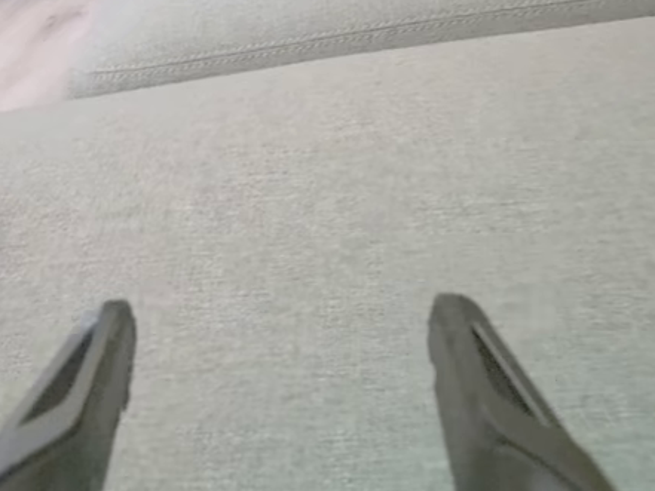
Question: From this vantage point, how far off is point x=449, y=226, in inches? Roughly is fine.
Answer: Depth: 10 inches.

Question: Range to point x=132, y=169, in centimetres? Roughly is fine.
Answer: About 31 centimetres.

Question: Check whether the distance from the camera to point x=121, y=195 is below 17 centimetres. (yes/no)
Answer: No

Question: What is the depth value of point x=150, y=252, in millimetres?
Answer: It's about 254 millimetres away.

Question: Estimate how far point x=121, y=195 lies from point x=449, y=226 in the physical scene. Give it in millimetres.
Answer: Approximately 133 millimetres.

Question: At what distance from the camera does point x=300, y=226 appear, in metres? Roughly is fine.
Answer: I'd estimate 0.26 metres.

